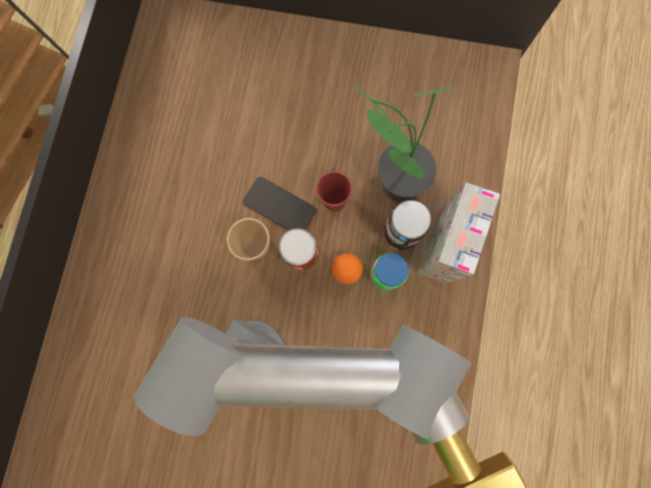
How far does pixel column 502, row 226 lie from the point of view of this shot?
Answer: about 1.777 m
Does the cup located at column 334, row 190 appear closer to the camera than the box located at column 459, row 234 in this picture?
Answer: no
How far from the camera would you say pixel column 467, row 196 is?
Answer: about 0.780 m
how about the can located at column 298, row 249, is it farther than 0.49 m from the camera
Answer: yes
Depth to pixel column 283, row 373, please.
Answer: about 0.554 m
